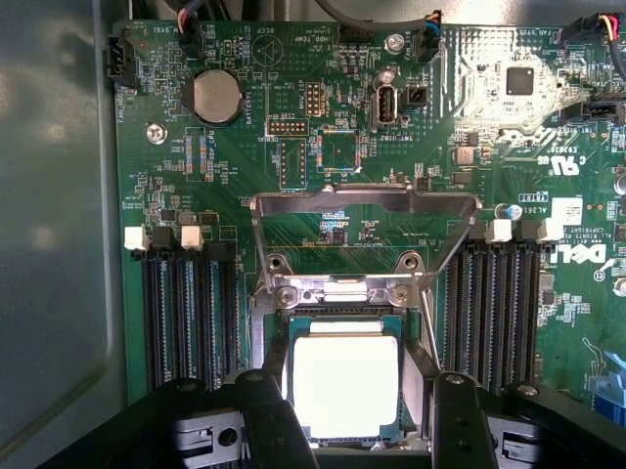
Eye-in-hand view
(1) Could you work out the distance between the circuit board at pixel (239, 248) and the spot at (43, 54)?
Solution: They're about 0.089 m apart.
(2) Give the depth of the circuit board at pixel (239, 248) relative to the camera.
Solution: 0.157 m from the camera.
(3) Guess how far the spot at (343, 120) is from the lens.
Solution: Depth: 0.154 m.
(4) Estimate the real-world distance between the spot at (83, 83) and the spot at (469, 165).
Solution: My estimate is 0.148 m.
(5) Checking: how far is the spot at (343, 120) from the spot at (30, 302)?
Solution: That's roughly 0.122 m.
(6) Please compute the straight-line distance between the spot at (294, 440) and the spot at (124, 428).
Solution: It comes to 0.039 m.
